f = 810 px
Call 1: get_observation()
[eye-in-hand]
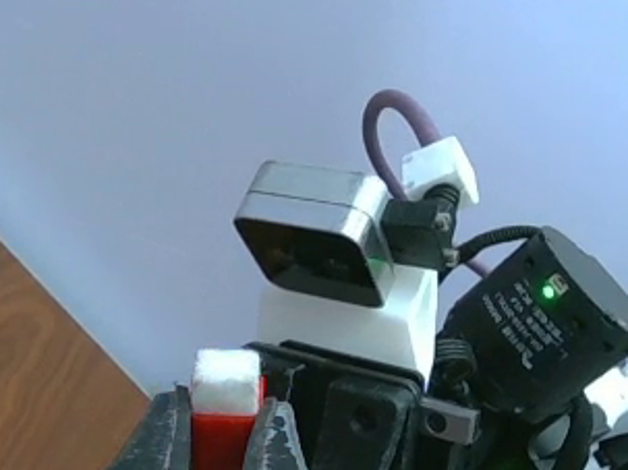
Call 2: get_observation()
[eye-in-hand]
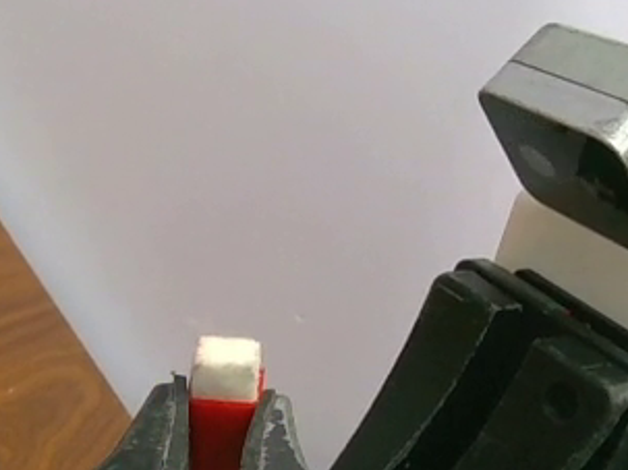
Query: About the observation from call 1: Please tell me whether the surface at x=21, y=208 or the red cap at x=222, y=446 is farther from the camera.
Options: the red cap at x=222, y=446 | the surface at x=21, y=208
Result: the surface at x=21, y=208
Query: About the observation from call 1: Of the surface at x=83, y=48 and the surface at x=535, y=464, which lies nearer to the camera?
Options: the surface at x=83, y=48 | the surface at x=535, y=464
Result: the surface at x=535, y=464
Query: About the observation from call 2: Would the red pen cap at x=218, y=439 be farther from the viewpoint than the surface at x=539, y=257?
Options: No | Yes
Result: No
